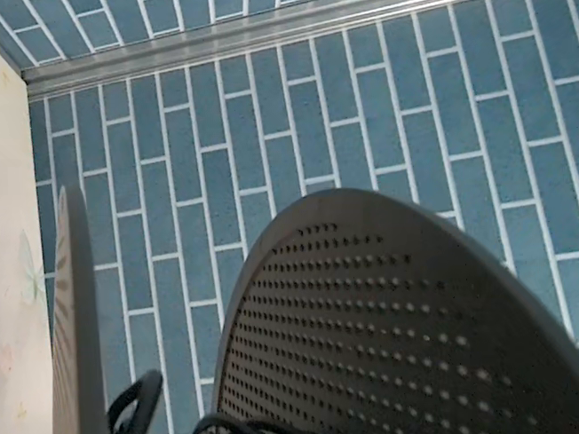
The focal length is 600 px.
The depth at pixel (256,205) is 31.6 inches.
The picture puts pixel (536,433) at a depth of 3.8 inches.
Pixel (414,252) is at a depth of 4.9 inches.
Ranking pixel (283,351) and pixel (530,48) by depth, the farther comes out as pixel (530,48).
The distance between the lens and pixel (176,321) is 30.3 inches.
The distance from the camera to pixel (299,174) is 32.0 inches.
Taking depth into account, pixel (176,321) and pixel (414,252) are 26.6 inches apart.
